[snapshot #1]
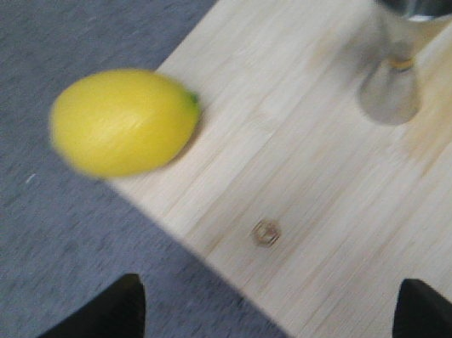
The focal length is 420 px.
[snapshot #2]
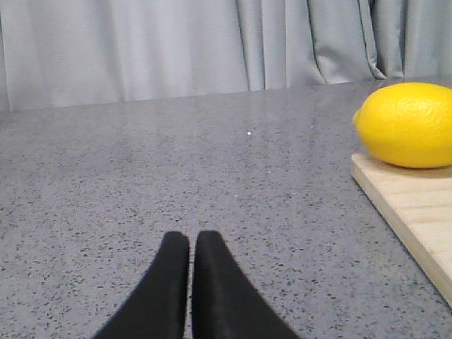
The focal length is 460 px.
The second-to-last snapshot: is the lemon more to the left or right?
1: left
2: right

1: left

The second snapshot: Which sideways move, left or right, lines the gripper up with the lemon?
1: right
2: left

1: right

